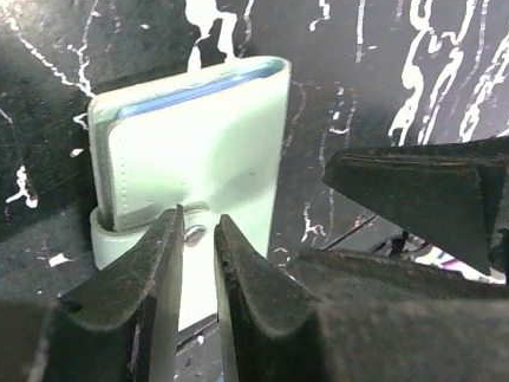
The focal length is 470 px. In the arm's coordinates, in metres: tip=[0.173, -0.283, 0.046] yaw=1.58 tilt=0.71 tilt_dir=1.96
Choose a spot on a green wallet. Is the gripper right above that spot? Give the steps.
Green wallet: at (202, 154)
Where the gripper would land: (173, 198)
Gap right in the image ≈ 0.012 m
Gap up in the image ≈ 0.013 m
Image right, in the arm's axes = (cos(yaw), sin(yaw)) = (cos(1.58), sin(1.58)) = (-0.009, 1.000)
Image up, in the arm's axes = (-sin(yaw), cos(yaw)) = (-1.000, -0.009)
Move = gap right · image right + gap up · image up = 0.012 · (-0.009, 1.000) + 0.013 · (-1.000, -0.009) = (-0.013, 0.012) m
Goal = tip + move = (0.173, -0.283) + (-0.013, 0.012) = (0.160, -0.271) m
Length of the move = √((-0.013)² + 0.012²) = 0.018 m
Lined up (within 0.02 m)? 0.018 < 0.02, so yes
